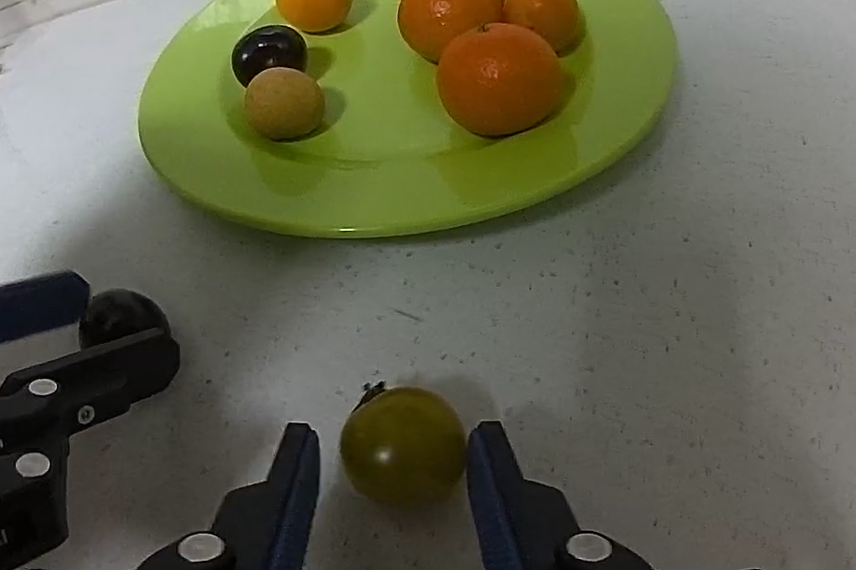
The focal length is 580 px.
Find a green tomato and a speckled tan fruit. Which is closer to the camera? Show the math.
Green tomato: pixel (402, 444), depth ≈ 11.5 cm
Speckled tan fruit: pixel (282, 103), depth ≈ 18.8 cm
Comparison: 11.5 < 18.8
Answer: green tomato
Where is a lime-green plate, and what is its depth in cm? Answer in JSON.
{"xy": [386, 165], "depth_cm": 18.3}
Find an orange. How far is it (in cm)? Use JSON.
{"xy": [501, 81], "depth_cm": 16.4}
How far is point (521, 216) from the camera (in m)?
0.173
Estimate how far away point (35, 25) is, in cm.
36.9
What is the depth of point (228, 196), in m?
0.174
